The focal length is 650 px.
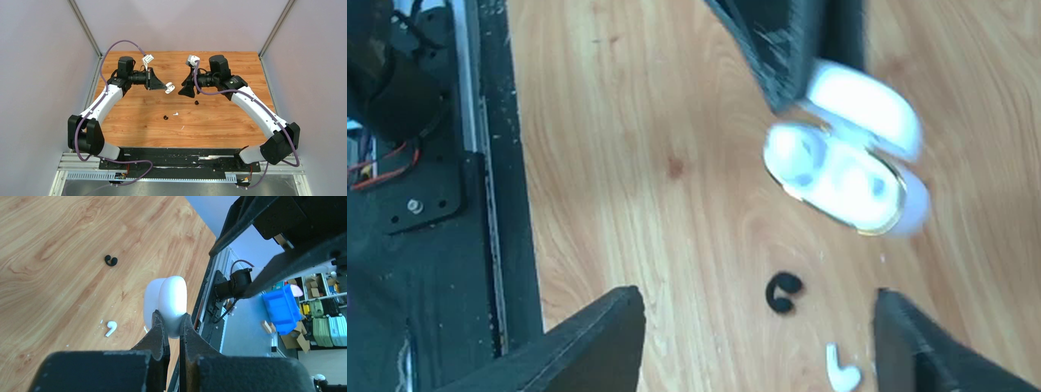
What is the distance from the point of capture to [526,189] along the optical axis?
51.6 cm

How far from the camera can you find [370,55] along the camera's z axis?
0.46 metres

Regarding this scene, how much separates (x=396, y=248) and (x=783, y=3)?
433mm

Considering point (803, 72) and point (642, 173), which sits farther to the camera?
point (642, 173)

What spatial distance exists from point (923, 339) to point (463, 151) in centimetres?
49.0

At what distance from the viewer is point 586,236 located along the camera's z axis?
1.581 ft

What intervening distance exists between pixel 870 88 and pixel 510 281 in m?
0.38

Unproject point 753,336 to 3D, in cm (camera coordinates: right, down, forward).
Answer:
(3.9, 9.1, 41.7)

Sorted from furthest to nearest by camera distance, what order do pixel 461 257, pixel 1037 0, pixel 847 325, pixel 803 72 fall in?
1. pixel 461 257
2. pixel 1037 0
3. pixel 847 325
4. pixel 803 72

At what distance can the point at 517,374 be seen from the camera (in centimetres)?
9.8

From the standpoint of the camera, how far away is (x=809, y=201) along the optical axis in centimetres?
19.9

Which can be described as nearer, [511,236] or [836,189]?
[836,189]

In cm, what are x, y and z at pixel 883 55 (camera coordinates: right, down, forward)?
(13.9, -10.2, 46.5)

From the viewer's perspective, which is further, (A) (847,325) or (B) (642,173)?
(B) (642,173)

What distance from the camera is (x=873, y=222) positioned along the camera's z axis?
0.18 metres

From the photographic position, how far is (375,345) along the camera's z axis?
0.49 metres

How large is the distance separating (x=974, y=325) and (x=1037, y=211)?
85 millimetres

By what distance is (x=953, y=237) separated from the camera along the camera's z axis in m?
0.40

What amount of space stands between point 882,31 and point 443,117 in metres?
0.35

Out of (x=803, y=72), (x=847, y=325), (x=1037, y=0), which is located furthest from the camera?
(x=1037, y=0)

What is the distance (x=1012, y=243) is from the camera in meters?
0.39

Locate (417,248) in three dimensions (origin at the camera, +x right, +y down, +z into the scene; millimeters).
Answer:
(-205, 40, 517)
